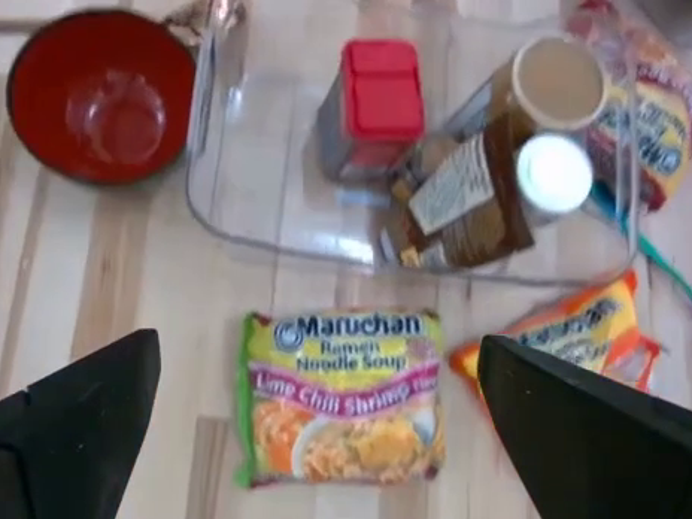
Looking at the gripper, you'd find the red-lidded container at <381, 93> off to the right in this shot.
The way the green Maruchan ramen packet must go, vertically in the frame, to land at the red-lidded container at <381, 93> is up.
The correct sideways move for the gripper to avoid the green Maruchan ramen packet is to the left.
